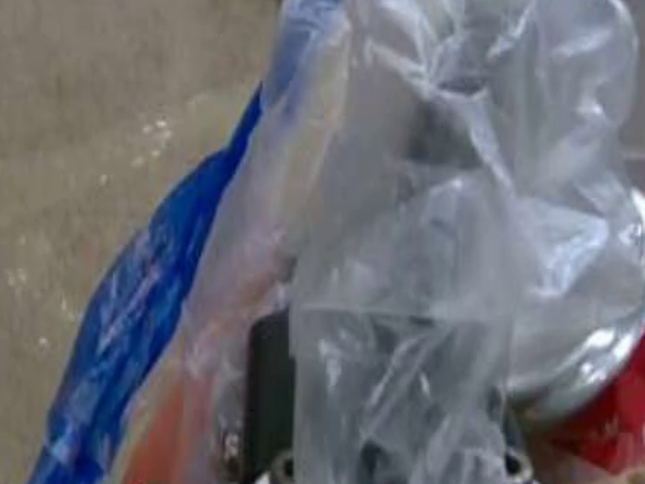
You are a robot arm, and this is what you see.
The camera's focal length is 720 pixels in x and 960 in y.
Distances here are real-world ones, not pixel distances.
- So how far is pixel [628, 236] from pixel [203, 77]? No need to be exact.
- 605 mm
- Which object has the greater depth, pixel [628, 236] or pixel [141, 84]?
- pixel [141, 84]
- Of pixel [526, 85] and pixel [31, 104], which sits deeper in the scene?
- pixel [31, 104]
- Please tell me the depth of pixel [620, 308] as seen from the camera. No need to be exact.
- 123 mm
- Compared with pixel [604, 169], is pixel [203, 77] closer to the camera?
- no
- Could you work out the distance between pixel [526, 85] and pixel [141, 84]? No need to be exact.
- 583 mm
